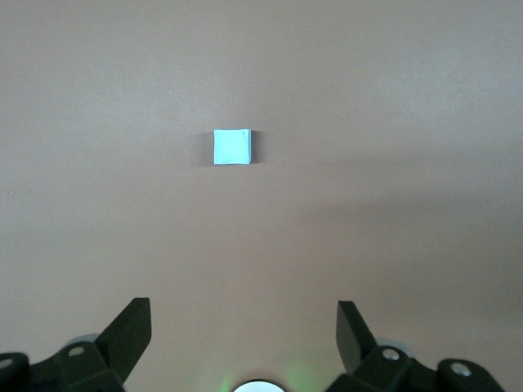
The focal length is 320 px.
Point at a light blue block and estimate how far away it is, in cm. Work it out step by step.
Pixel: (231, 142)
Endpoints: (214, 147), (250, 147)
Size in pixels = 250 - 214 = 36 px
True size ≈ 6.2 cm
Depth = focal length × true size / size in pixels = 320 × 6.2 / 36 = 55.1 cm
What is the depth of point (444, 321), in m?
0.66
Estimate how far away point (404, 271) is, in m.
0.64
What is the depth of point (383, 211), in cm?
62.1
